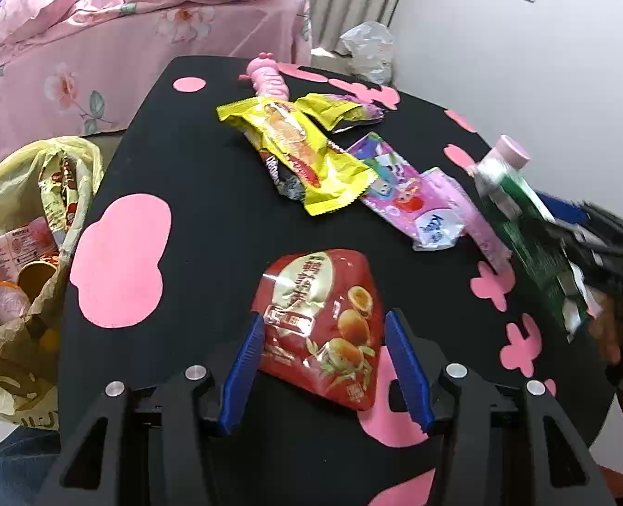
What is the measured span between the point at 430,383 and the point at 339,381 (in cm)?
4.8

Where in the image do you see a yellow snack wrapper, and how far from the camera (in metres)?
(303, 158), 0.199 metres

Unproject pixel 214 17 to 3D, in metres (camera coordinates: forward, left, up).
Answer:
(0.322, 0.163, 0.381)

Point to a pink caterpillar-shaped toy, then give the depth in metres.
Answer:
(269, 80), 0.254 metres

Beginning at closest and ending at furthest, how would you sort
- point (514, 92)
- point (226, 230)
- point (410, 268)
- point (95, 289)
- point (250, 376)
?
point (250, 376) < point (95, 289) < point (226, 230) < point (410, 268) < point (514, 92)

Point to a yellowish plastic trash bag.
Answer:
(12,250)

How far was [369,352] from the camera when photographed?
122mm

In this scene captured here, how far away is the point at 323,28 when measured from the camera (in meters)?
1.662

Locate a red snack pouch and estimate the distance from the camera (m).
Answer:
(322, 324), 0.118 m

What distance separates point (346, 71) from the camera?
1.639 metres

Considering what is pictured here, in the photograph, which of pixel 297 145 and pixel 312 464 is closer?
pixel 312 464

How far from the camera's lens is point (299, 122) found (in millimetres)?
211

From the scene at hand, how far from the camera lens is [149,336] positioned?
0.385 feet

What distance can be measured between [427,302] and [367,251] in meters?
0.053

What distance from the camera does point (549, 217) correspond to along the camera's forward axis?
16.5 cm

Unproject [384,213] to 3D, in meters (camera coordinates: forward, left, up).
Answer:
(0.200, -0.053, 0.029)

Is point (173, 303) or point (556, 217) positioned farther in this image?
point (556, 217)

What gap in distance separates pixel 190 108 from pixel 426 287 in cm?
26.0

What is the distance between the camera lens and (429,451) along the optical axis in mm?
116

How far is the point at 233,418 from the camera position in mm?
68

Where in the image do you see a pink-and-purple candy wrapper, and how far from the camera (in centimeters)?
(400, 195), 21.6 centimeters

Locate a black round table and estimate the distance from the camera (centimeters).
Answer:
(215, 195), 17.9 centimeters

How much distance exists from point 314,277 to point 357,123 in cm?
20.9
